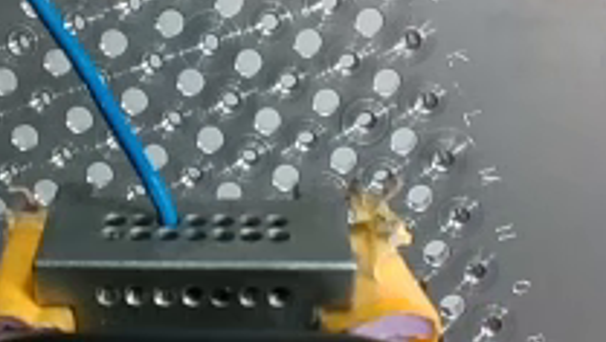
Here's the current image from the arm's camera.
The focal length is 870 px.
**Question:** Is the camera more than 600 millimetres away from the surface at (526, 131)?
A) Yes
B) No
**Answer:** B

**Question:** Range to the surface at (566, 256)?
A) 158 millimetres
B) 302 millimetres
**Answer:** B

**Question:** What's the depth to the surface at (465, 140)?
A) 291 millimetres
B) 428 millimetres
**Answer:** A

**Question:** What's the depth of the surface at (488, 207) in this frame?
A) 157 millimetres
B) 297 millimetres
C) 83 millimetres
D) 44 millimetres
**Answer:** B

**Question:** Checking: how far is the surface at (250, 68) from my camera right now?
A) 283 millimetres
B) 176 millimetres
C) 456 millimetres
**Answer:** A

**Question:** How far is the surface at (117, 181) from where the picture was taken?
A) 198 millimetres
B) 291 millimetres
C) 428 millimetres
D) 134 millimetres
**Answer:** B

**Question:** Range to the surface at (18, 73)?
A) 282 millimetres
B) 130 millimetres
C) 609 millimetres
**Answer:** A

